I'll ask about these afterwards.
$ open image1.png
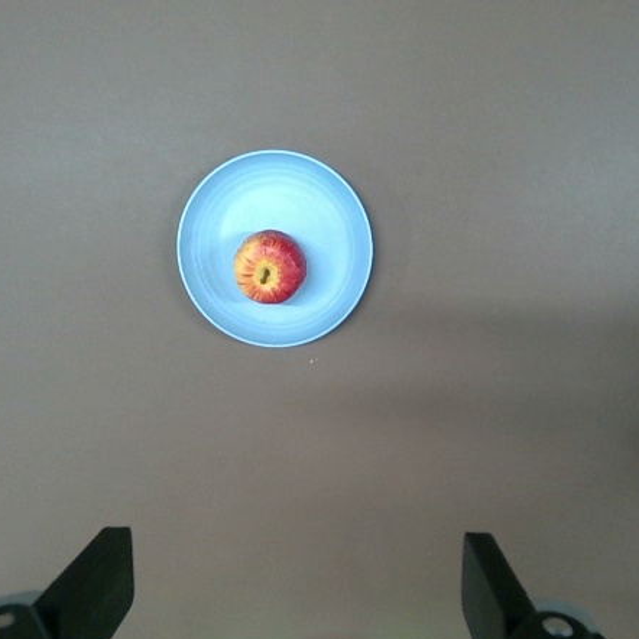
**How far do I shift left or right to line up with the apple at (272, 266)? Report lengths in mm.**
left 50 mm

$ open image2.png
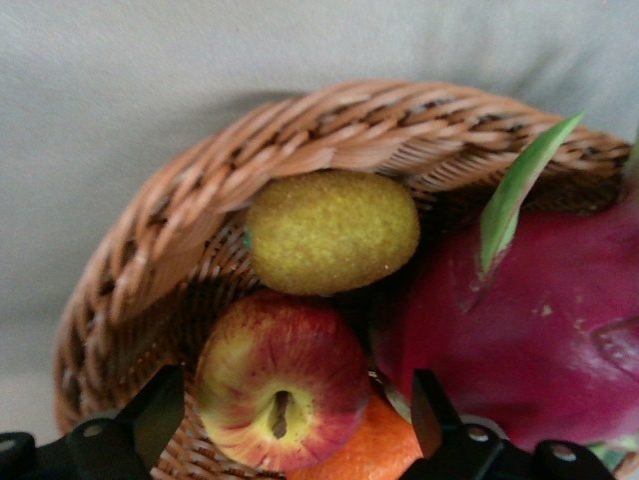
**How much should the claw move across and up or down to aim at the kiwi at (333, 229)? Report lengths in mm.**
right 14 mm and up 70 mm

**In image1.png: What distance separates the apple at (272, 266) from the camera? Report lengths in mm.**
538 mm

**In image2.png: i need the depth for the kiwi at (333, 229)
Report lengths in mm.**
128 mm

